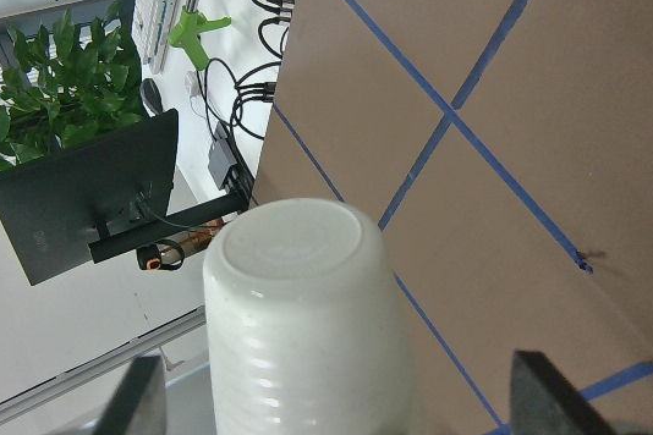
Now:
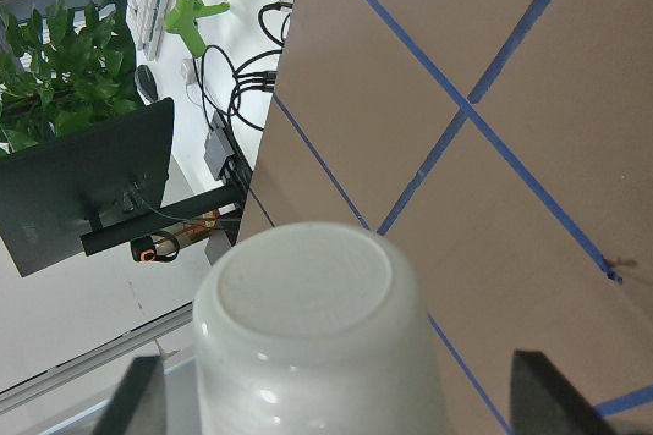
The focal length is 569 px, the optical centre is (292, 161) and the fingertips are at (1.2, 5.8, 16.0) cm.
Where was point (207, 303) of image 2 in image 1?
[215, 257]
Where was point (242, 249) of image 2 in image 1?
[242, 220]
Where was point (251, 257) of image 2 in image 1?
[249, 224]
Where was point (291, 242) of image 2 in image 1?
[281, 213]
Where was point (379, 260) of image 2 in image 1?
[352, 223]
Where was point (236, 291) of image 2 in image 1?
[237, 249]
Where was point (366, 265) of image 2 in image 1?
[341, 227]
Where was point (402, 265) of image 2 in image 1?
[370, 227]
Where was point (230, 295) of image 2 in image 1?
[232, 252]
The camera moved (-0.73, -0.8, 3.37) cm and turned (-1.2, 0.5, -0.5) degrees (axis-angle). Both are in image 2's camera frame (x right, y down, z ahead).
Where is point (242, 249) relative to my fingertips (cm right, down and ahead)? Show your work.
Match in image 1: (242, 220)
Lens distortion: small
Without the rotation = (242, 220) rotated by (1.2, -0.5, 0.5) degrees = (237, 208)
Parallax in y = 208 − 249 = -41 px
Pixels from centre = 208 − 161 = 47 px
Depth = (focal length × move down − pixels from centre × move ahead) ÷ parallax = (569 × (-0.8) − 47 × 3.37) ÷ (-41) = (-455.2 − 158.39) ÷ (-41) = -613.59 ÷ (-41) = 15.0 cm
Right of the camera = (x − centre x) × depth ÷ focal length = (242 − 292) × 15.0 ÷ 569 = -1.3 cm
Down from the camera = (y − centre y) × depth ÷ focal length = (249 − 161) × 15.0 ÷ 569 = 2.3 cm
Offset = (right, down, depth) − fingertips = (-1.3, 2.3, 15.0) − (1.2, 5.8, 16.0) = (-2.5, -3.5, -1.0) cm
If I closed now, would that point be between the fingertips? no
